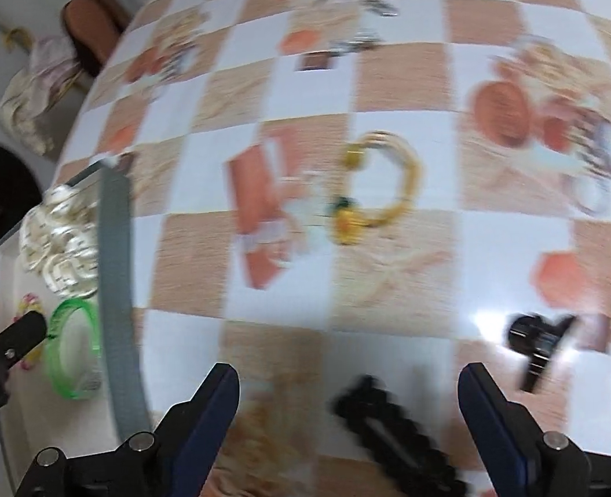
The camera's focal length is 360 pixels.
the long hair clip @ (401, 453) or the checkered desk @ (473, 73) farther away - the checkered desk
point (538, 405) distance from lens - 5.3 inches
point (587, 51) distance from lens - 6.8 inches
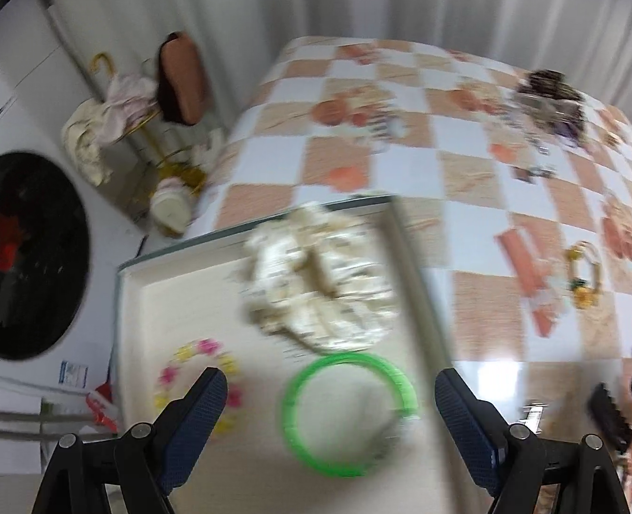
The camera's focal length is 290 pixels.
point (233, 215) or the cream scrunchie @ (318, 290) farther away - point (233, 215)
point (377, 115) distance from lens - 11.3 inches
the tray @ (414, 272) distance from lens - 6.9 inches
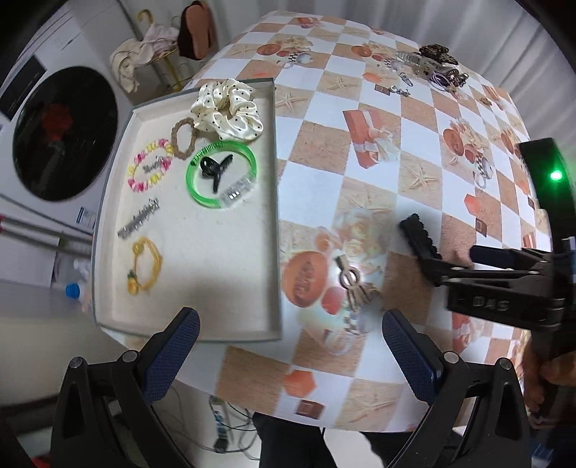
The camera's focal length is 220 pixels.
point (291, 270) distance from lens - 8.3 inches
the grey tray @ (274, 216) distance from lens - 8.5 inches
